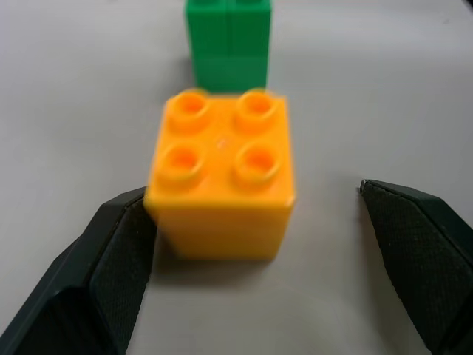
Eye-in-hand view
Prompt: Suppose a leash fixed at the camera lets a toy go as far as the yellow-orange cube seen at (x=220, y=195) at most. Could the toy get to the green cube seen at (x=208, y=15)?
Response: No

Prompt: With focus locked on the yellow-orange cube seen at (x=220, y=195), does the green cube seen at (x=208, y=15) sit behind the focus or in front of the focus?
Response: Behind the focus

